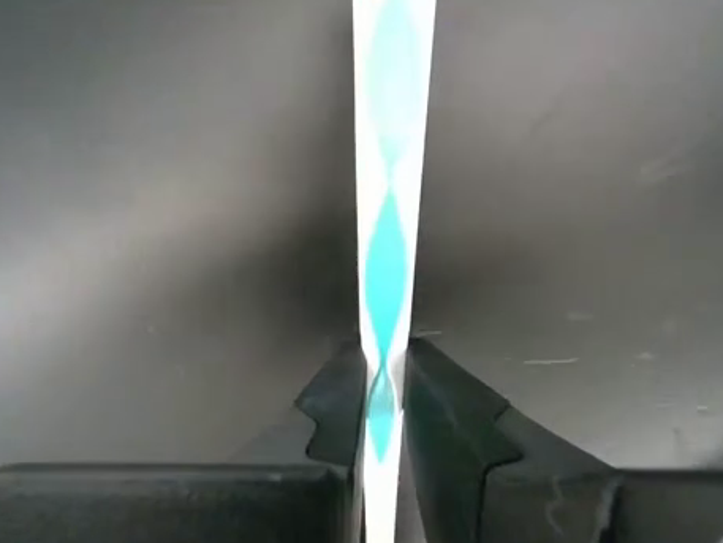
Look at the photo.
| the surface at x=576, y=380 z distance from camera | 5.7 inches |
| the surface at x=712, y=143–the surface at x=576, y=380 distance | 2.8 inches |
| camera-to-surface at x=222, y=303 distance | 5.3 inches |
